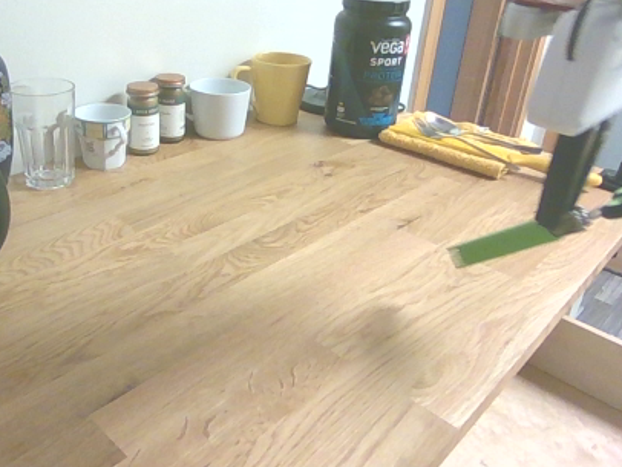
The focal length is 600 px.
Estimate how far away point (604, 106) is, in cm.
40.8
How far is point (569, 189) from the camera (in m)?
0.470
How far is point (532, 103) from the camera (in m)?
0.393
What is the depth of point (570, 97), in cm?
37.5
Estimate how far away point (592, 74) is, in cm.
36.6
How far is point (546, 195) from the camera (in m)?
0.486
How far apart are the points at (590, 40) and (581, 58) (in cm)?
1.2
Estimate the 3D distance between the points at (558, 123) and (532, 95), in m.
0.024
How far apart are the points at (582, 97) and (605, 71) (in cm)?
2.7
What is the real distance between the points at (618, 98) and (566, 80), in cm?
8.2
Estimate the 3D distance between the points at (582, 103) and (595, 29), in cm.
4.5
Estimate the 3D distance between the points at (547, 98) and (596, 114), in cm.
4.6
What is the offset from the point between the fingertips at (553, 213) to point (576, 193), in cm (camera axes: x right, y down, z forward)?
1.1, -1.7, -1.5
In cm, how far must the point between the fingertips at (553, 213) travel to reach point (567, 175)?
4.6
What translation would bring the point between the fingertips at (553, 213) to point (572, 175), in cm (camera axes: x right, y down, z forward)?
-0.5, -3.2, -3.5
